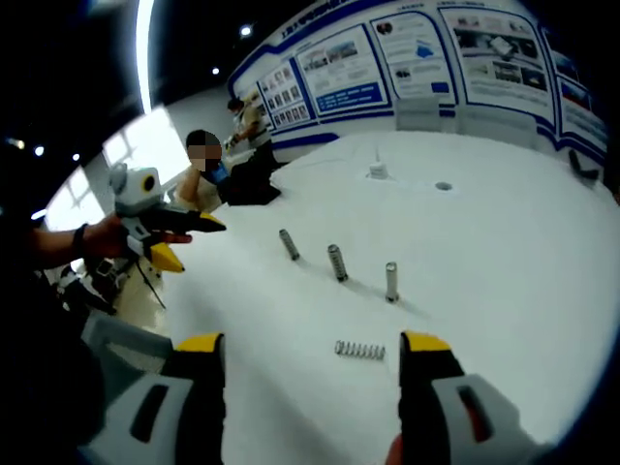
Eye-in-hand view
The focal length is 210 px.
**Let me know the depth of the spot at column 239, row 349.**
approximately 22.7 centimeters

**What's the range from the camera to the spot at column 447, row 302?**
approximately 19.0 centimeters

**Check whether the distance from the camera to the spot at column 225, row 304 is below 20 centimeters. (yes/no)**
no

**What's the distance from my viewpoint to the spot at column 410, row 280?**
approximately 23.4 centimeters

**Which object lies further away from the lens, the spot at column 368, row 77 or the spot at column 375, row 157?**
the spot at column 368, row 77

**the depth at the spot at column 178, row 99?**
approximately 280.7 centimeters

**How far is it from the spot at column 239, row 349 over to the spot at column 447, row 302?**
approximately 26.3 centimeters

